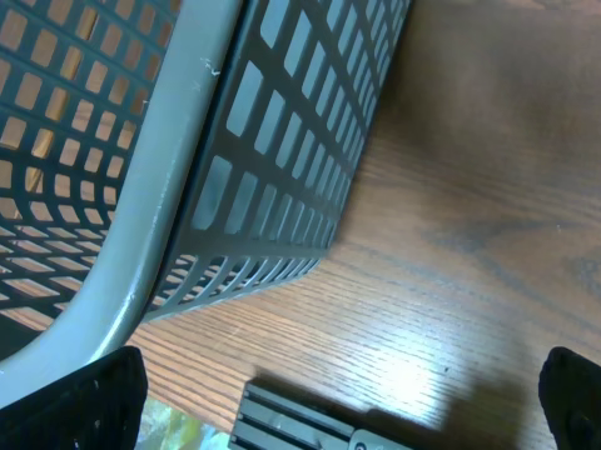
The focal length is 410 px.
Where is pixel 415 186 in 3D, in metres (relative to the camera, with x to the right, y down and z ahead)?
(0.100, -0.033, 0.347)

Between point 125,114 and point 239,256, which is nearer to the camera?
point 239,256

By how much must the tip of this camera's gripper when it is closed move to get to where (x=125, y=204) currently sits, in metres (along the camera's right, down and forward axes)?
(-0.054, -0.039, 0.017)

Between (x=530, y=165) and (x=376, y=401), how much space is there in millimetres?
235

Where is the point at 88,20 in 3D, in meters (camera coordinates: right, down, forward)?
(-0.163, -0.159, 0.331)

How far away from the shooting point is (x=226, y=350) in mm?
386

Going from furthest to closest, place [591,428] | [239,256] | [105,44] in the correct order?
[105,44] > [239,256] > [591,428]

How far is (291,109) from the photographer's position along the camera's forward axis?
17.6 centimetres

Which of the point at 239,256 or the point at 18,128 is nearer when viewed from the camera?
the point at 239,256

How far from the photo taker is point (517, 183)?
1.044ft

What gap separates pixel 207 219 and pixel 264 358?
0.861ft

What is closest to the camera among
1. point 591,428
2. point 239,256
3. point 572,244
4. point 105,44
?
point 591,428

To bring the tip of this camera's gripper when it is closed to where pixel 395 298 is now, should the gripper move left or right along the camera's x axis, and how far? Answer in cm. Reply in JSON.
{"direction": "right", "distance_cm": 7.2}

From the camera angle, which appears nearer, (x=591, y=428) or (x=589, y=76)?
(x=591, y=428)

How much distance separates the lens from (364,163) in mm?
365

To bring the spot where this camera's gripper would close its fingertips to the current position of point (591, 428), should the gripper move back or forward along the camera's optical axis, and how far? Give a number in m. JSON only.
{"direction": "back", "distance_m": 0.022}

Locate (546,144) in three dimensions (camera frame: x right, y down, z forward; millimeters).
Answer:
(203, -67, 315)

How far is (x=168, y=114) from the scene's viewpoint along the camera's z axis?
10.9 centimetres

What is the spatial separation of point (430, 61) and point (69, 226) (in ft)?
1.094

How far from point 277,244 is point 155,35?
0.268m

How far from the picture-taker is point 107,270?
113 mm

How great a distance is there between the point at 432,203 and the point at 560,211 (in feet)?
0.331

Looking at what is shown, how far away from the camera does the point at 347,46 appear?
21.9cm

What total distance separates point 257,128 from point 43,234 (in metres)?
0.226

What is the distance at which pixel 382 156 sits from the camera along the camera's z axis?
1.181 feet

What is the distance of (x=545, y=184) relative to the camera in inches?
12.24

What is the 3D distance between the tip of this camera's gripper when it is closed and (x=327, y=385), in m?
0.276
